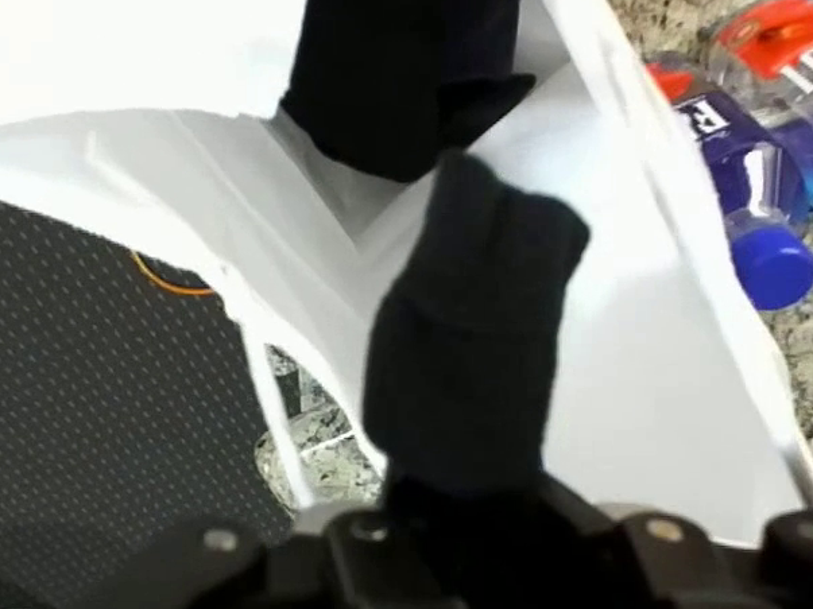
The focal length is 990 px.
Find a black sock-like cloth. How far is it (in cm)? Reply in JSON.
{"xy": [471, 330], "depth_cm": 13.2}
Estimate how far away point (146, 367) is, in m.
1.624
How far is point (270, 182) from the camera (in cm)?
42.2
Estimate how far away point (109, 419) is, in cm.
168.3
